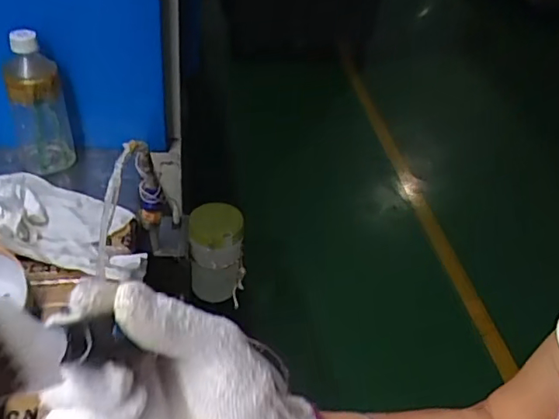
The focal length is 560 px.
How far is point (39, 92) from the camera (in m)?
0.635
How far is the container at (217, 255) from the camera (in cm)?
72.6
